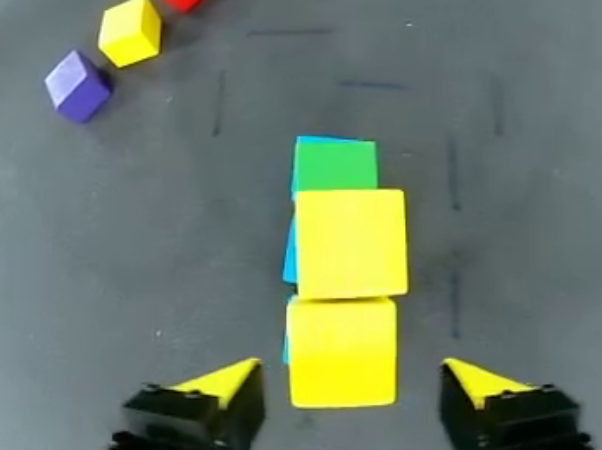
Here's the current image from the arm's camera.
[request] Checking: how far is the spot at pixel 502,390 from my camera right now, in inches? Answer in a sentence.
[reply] Seen from the camera, the spot at pixel 502,390 lies at a depth of 2.9 in.
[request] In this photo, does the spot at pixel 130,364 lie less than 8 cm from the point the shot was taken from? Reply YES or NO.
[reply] NO
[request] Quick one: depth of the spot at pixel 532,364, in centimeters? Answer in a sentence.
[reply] The estimated depth of the spot at pixel 532,364 from the camera is 17.1 cm.
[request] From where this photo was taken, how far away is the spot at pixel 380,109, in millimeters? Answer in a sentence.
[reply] The z-distance from the camera to the spot at pixel 380,109 is 190 mm.
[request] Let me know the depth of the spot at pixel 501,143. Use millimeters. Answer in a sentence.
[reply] In camera coordinates, the spot at pixel 501,143 has a depth of 184 mm.
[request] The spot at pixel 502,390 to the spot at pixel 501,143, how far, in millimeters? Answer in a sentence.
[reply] The vector from the spot at pixel 502,390 to the spot at pixel 501,143 has a length of 155 mm.
